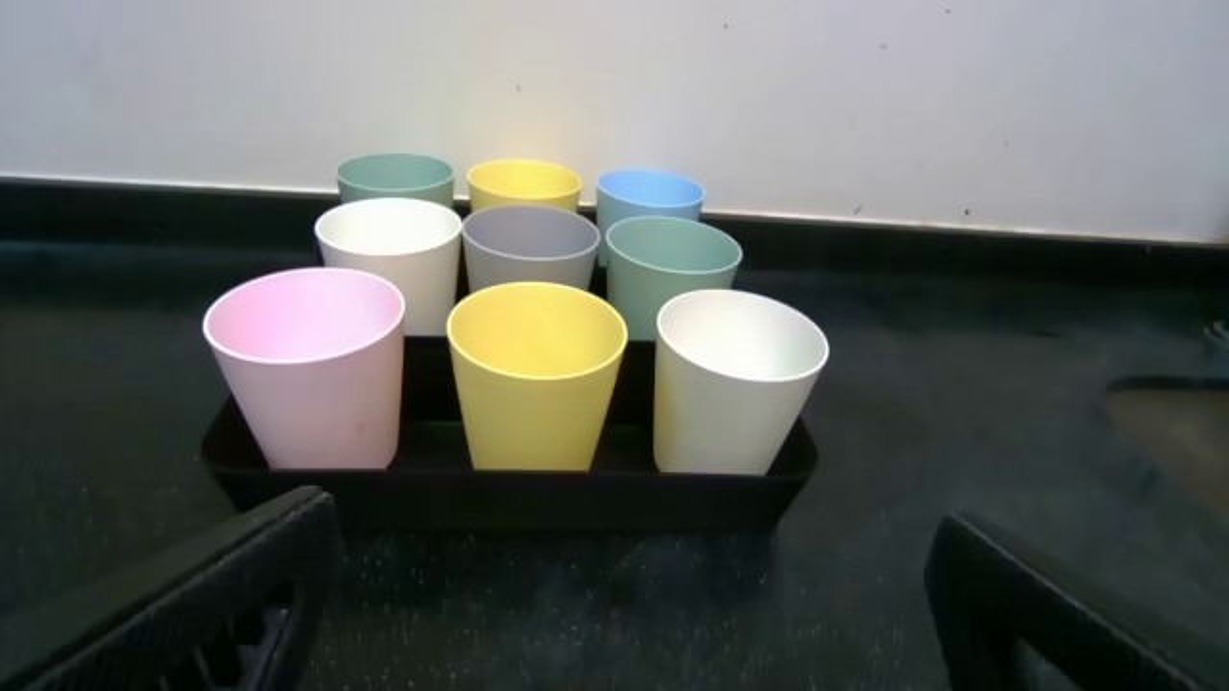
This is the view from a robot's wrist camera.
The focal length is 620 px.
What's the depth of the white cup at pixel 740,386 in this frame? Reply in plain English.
Estimated at 0.264 meters.
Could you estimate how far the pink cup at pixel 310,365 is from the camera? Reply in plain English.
Roughly 0.240 meters.
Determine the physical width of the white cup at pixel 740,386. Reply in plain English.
Close to 0.070 meters.
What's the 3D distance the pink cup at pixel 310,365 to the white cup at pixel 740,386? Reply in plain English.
I'd say 0.174 meters.
